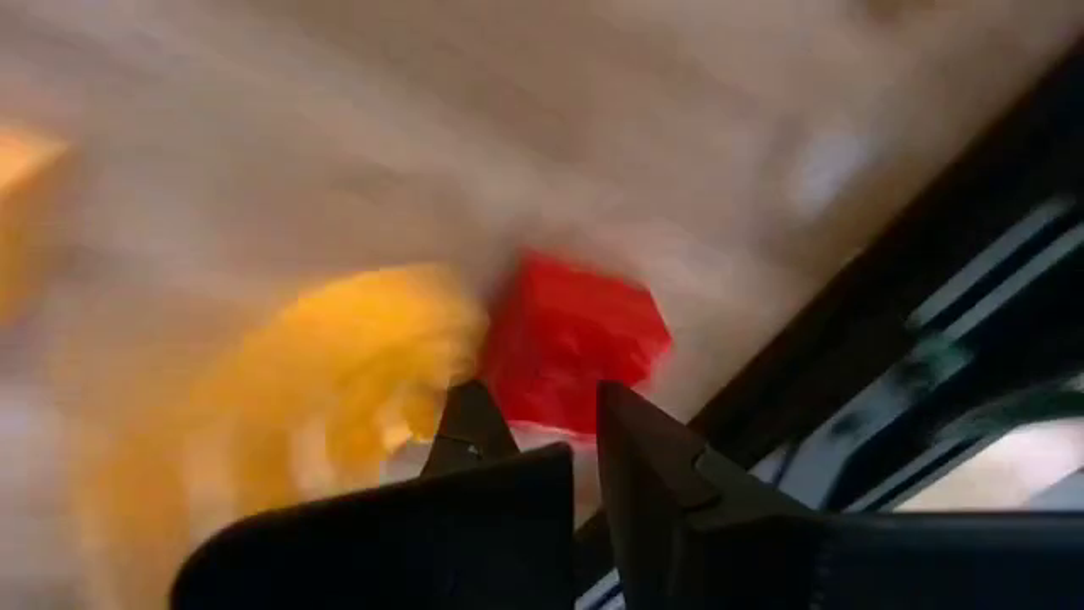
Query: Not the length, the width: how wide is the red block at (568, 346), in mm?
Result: about 37 mm
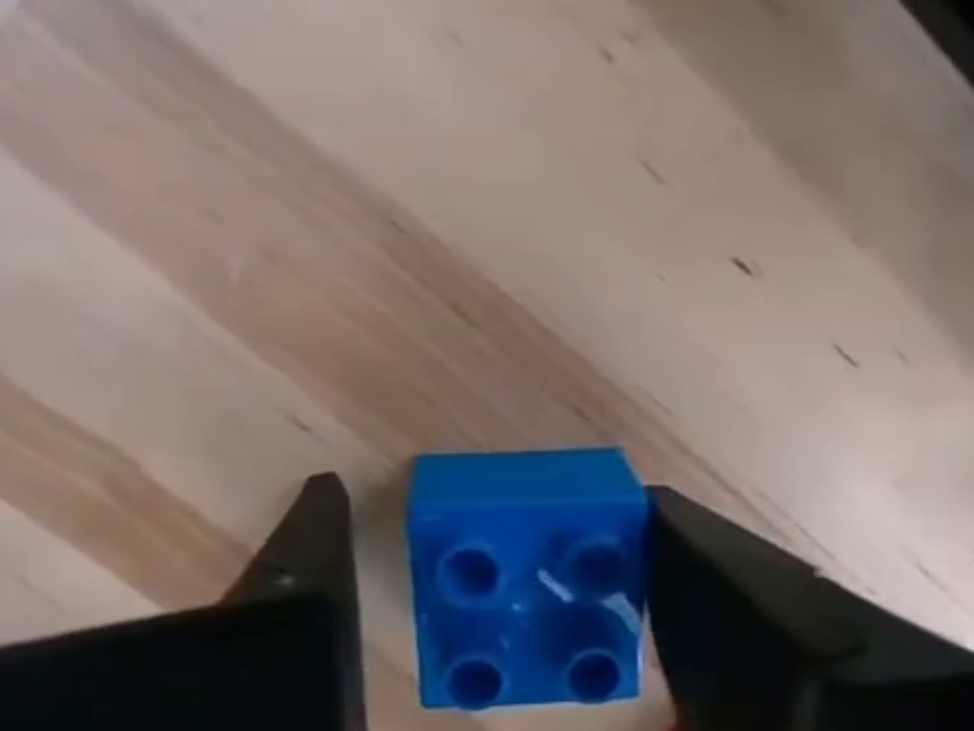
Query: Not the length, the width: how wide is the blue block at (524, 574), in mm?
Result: about 29 mm
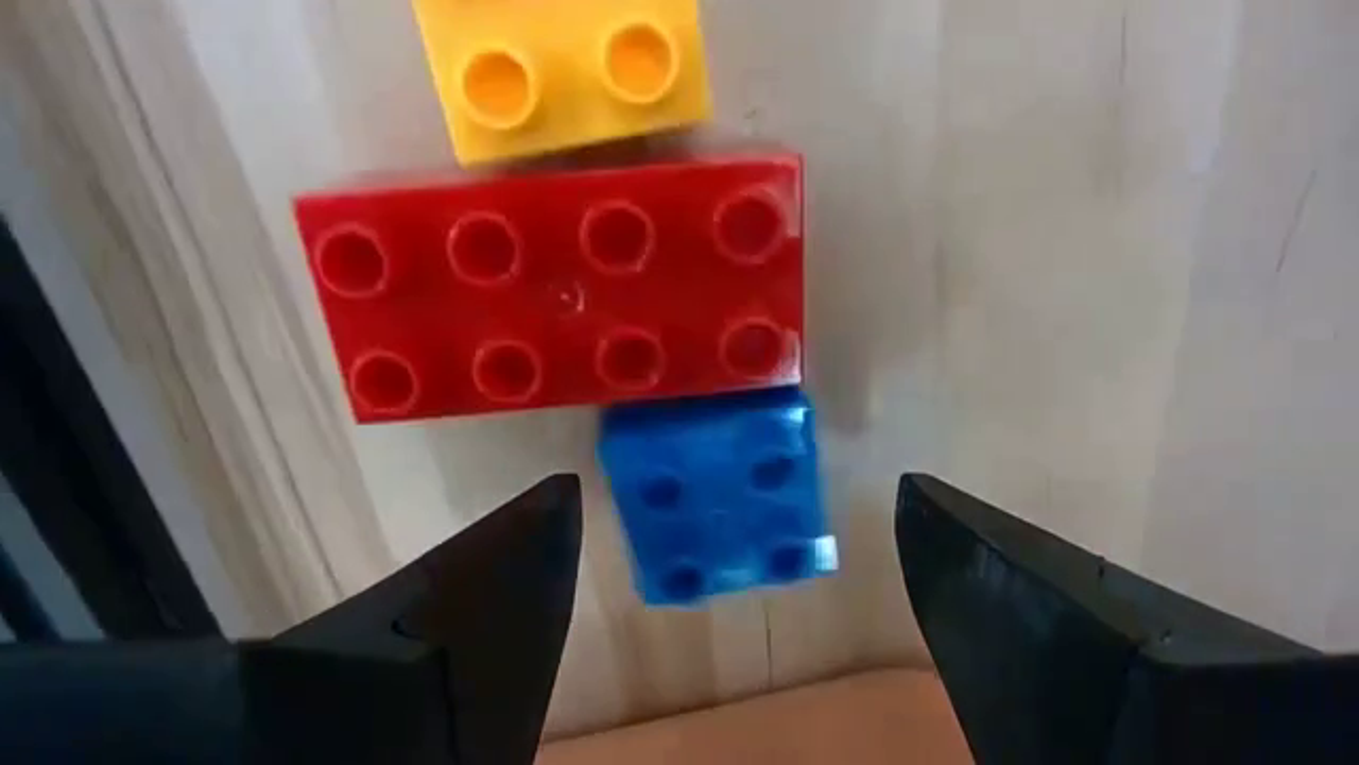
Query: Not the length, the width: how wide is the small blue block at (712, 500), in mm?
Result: about 29 mm
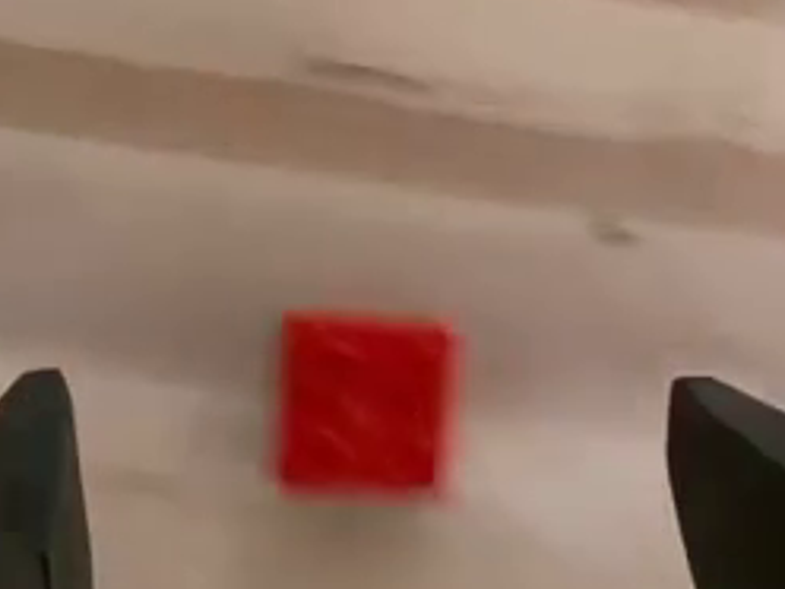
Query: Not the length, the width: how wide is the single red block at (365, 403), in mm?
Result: about 32 mm
